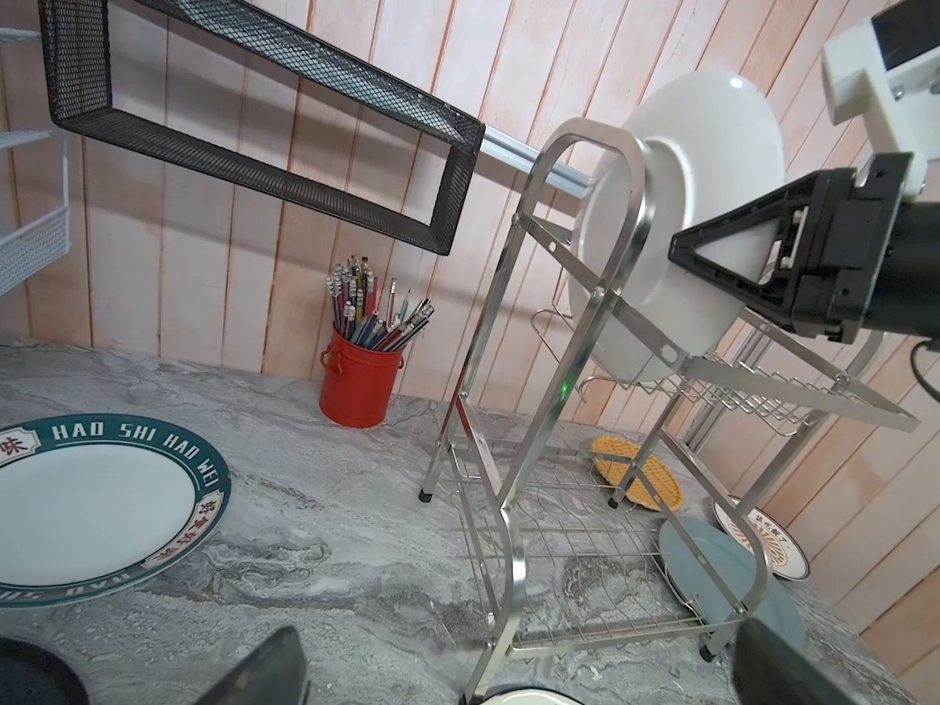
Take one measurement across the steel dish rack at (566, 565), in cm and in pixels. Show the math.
Physical size ≈ 40.9 cm
Edges: (467, 350), (760, 603)
Size in pixels = sqrt((760 - 467)^2 + (603 - 350)^2) = 387 px
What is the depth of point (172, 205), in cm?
50.8
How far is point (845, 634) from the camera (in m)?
0.665
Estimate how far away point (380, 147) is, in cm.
55.2
